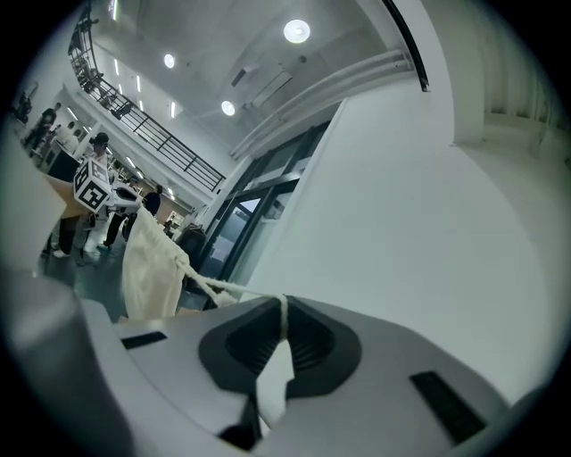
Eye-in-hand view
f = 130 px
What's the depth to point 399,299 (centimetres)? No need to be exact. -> 38
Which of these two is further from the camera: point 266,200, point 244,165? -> point 244,165
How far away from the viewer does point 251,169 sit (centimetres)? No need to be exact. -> 431
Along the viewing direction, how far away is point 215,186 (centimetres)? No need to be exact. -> 479
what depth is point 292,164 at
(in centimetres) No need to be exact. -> 235
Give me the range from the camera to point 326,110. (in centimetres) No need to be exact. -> 230
